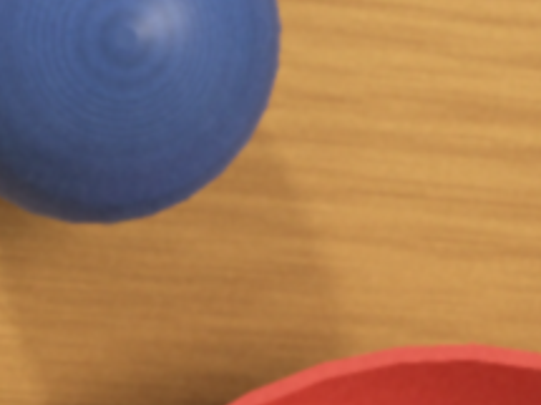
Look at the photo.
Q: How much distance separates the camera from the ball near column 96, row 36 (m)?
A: 0.207 meters
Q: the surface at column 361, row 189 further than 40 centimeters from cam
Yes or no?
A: no
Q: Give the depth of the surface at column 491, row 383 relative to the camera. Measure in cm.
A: 27.1 centimeters
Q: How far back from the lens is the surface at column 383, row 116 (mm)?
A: 292 millimeters
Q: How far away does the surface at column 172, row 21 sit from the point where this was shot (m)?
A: 0.211 meters
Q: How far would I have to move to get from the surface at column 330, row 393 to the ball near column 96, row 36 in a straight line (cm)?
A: 9.6 centimeters
